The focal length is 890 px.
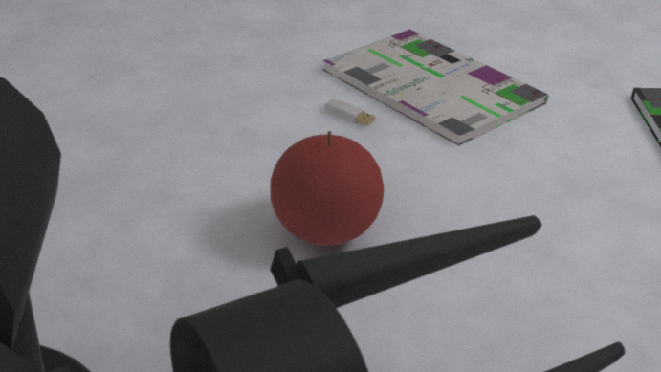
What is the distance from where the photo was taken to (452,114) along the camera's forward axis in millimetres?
763

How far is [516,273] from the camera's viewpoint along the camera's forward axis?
1.991 ft

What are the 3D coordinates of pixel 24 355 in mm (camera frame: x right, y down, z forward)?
(-136, 75, 391)

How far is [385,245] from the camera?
38.7cm

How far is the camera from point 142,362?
52.2 centimetres

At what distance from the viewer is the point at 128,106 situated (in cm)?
77.1

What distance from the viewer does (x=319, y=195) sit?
1.893 feet

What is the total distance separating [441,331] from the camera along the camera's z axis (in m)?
0.556

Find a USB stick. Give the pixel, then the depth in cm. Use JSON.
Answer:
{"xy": [349, 112], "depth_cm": 76.1}

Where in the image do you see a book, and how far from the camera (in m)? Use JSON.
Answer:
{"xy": [435, 85], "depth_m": 0.804}

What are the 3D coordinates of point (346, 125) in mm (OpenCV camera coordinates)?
(14, -51, 759)

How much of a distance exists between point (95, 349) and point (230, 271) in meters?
0.107

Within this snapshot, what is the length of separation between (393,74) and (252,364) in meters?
0.542

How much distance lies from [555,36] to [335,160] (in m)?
0.430

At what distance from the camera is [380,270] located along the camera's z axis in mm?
379
